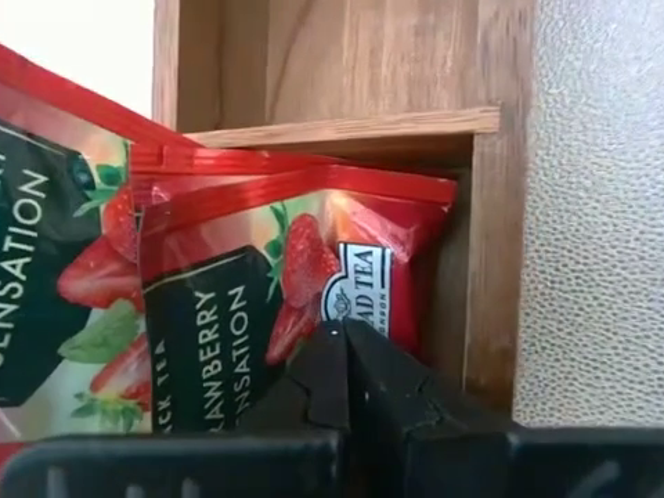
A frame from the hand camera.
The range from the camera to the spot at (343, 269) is 106 millimetres.
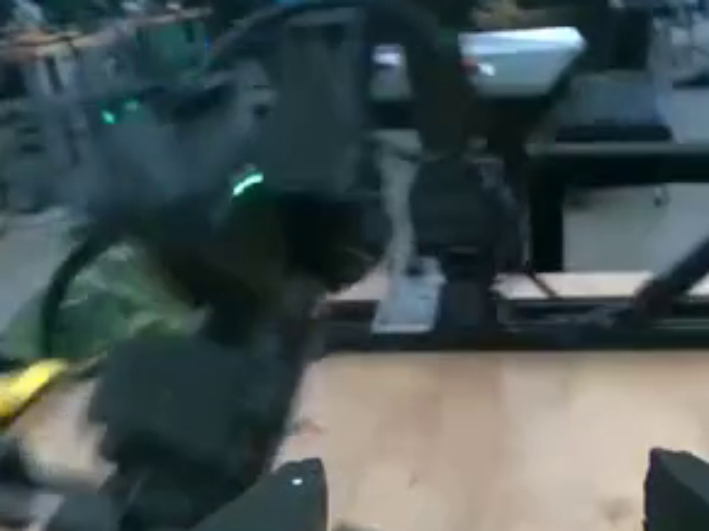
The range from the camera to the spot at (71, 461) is 577 millimetres.
